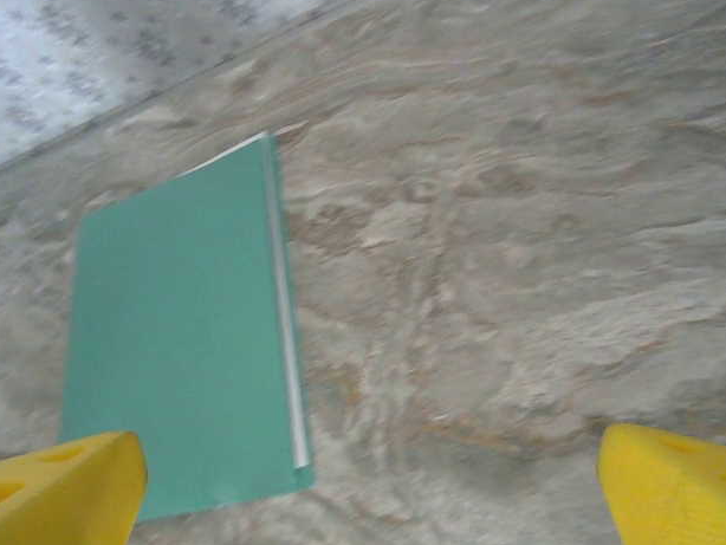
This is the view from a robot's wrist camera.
> Which is nearer to the camera, would you say: pixel (174,149) or pixel (427,267)?
Pixel (427,267).
> Estimate depth: the files seen at (229,155). (in cm)
44.8 centimetres.
> Which is nearest the camera out of pixel (724,176) and the folder seen at (177,335)?
That would be pixel (724,176).
> What's the depth of pixel (587,459) in this frame in cm?
Roughly 24.4 centimetres from the viewpoint.
> For this image, is pixel (34,136) less than 100 centimetres away from the camera? True or false?
true
> Could you figure out which of pixel (676,116) and pixel (510,39) is farther away?
Pixel (510,39) is the farther one.
